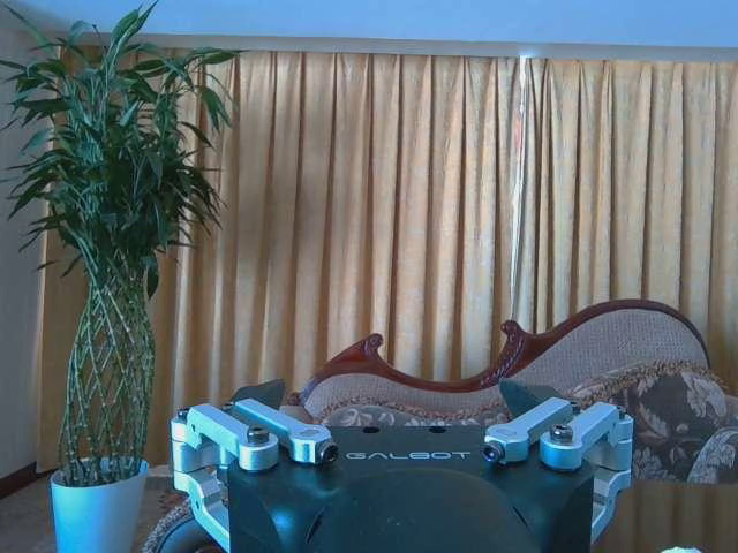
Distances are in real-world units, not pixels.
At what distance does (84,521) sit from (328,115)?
2108 mm

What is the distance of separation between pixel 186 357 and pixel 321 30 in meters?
1.80

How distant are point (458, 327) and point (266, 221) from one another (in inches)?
46.31

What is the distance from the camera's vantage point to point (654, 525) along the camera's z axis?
0.54 m

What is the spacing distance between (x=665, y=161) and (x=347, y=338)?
1.95 metres

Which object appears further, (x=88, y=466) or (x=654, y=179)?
(x=654, y=179)

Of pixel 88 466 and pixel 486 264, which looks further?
pixel 486 264

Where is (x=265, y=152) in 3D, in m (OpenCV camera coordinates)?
(-0.569, -0.708, 2.460)

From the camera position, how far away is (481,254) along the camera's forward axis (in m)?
2.39

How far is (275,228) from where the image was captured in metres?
2.46

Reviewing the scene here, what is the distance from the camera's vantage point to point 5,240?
219.9 cm

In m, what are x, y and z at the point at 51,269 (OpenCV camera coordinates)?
(-1.708, -0.075, 2.410)

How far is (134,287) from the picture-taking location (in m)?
1.79

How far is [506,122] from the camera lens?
241.8 cm

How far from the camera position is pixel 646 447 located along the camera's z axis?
151.3cm

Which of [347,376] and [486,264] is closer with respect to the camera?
[347,376]

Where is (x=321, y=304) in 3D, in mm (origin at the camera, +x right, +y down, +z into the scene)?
(-268, 118, 2462)

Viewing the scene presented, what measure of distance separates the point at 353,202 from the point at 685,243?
5.877ft

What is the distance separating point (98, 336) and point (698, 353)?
2.34 meters

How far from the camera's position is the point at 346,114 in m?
2.45

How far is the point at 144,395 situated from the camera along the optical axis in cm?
177.7
